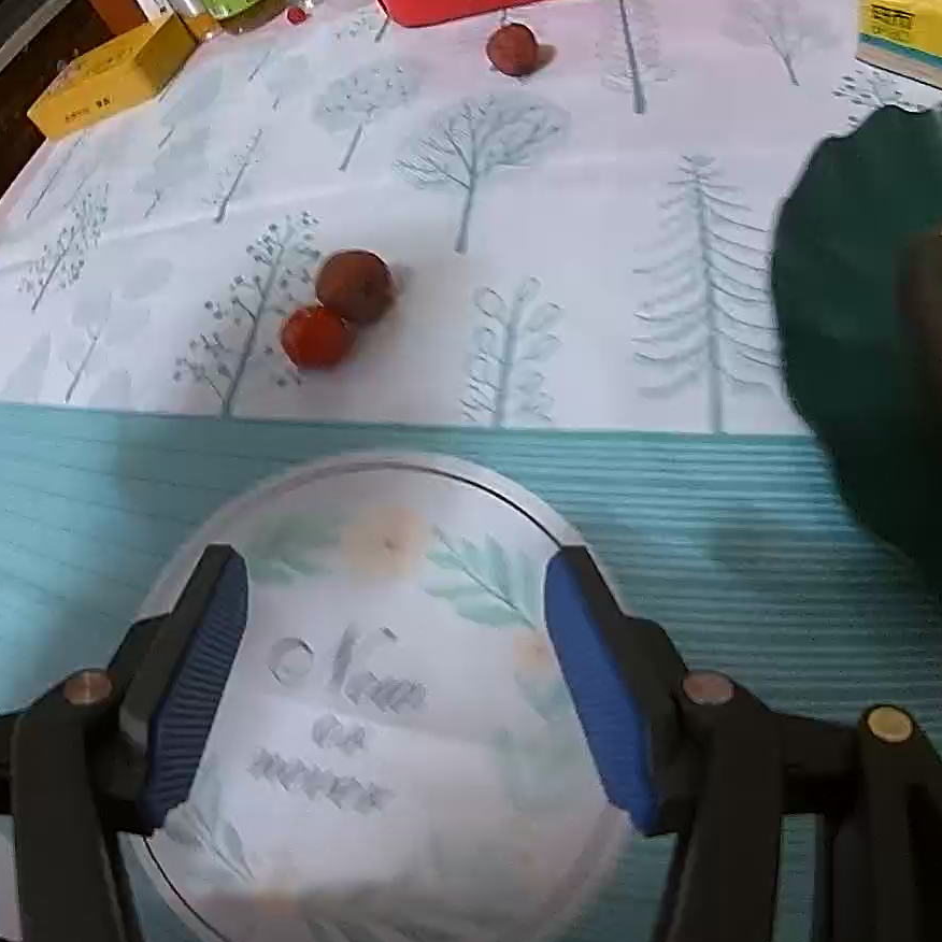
If the brighter red fruit near (318, 337) were pushed directly toward the centre of the photo, which way would it move in the image, left or right?
Right
After a horizontal flip (left swapped with right), which half of the image would the brighter red fruit near (318, 337) be in, right or left?
Right
